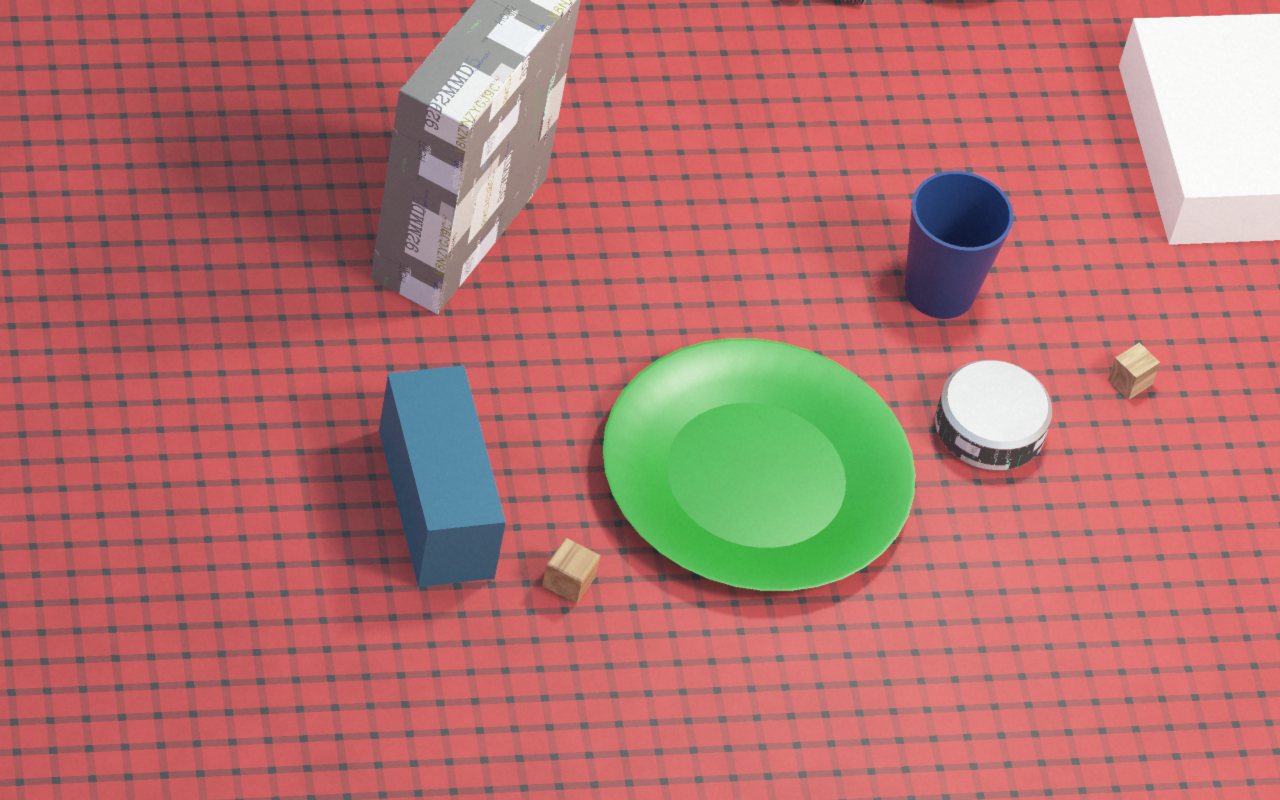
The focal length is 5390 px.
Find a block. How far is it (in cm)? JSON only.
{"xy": [441, 476], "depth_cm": 390.5}
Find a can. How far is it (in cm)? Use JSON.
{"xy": [993, 415], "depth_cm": 405.4}
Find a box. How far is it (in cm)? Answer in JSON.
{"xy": [471, 143], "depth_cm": 394.1}
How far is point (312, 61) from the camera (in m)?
4.22
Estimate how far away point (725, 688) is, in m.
3.91
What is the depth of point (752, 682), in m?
3.92
